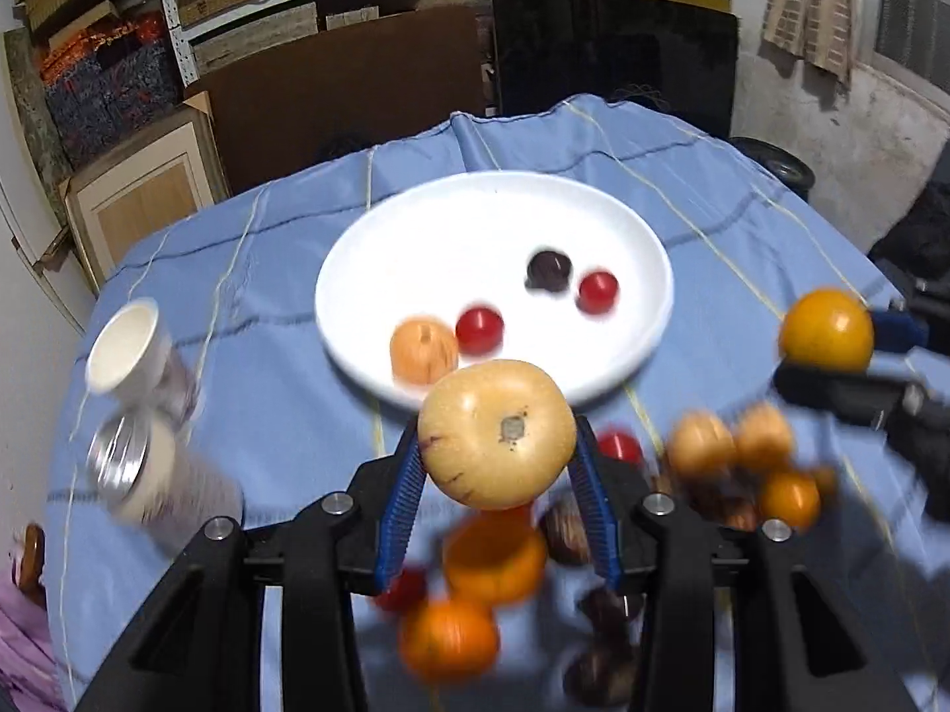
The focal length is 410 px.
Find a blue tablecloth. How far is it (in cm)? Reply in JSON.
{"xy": [733, 209], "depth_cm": 36.5}
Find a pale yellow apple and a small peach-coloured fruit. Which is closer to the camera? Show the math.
Pale yellow apple: at (495, 433), depth: about 9.6 cm
Small peach-coloured fruit: at (423, 350), depth: about 22.9 cm
Comparison: 9.6 < 22.9
Closer to the camera: pale yellow apple
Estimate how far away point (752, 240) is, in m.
0.326
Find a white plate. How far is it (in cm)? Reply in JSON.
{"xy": [435, 209], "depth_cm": 35.8}
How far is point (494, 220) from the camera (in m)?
0.360
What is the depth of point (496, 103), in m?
1.138
